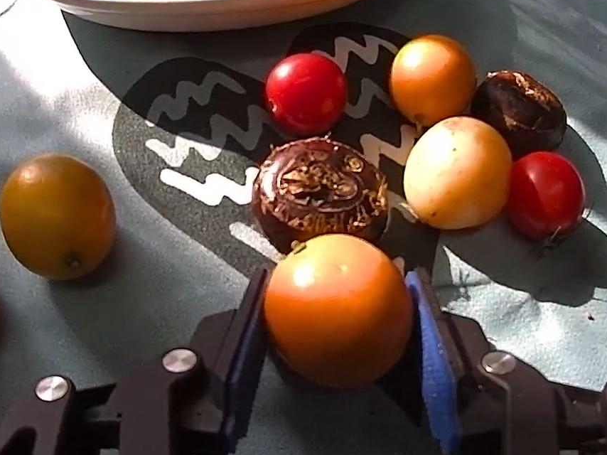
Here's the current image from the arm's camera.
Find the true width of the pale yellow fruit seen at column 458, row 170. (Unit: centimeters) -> 3.5 centimeters.
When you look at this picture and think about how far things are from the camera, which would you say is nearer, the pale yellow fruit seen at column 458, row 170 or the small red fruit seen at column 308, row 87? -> The pale yellow fruit.
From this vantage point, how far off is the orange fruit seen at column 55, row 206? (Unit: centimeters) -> 10.3 centimeters.
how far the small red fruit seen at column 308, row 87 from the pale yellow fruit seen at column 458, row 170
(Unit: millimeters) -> 60 millimeters.
